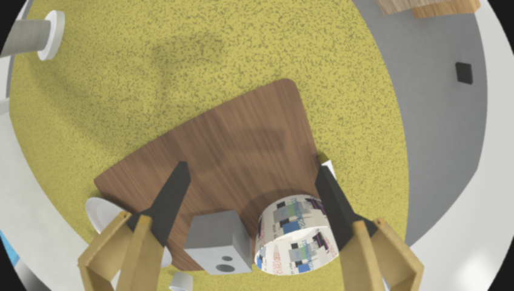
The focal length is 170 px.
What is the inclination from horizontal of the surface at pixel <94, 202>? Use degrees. 25 deg
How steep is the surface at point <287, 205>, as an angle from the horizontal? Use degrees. 81 deg
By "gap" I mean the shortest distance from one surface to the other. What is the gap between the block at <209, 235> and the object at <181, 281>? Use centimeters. 18 centimeters
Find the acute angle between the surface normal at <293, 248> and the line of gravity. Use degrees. 81 deg
